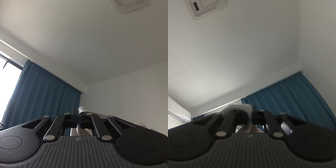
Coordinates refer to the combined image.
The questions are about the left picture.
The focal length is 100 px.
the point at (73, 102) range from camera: 243 cm
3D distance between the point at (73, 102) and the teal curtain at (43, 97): 85 cm
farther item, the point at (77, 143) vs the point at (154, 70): the point at (154, 70)
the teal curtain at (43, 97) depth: 182 cm
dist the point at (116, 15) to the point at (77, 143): 142 cm
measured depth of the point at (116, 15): 101 cm
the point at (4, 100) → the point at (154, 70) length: 287 cm
